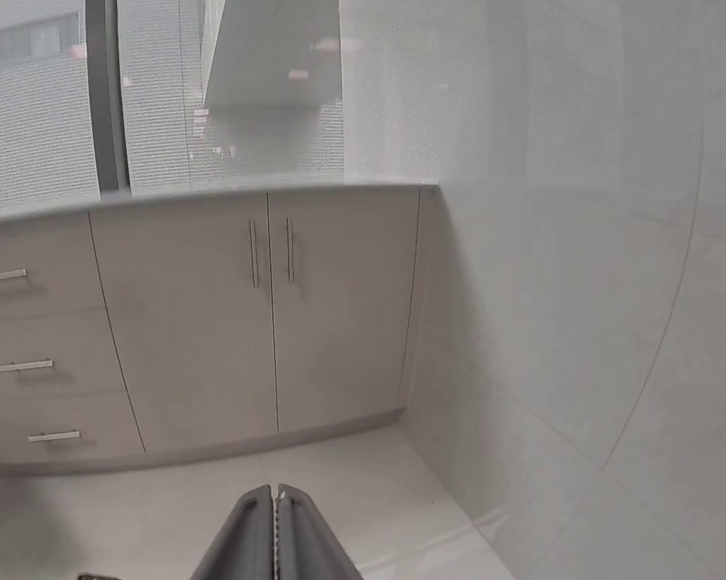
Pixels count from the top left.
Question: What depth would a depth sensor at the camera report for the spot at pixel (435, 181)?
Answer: 0.887 m

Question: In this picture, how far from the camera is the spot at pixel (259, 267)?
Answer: 0.772 m

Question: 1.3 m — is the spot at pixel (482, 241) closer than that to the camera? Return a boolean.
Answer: True

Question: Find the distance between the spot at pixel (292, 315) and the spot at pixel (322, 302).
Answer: 0.080 m

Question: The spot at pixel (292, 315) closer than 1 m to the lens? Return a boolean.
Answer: True

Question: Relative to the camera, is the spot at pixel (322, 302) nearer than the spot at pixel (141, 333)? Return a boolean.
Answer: False

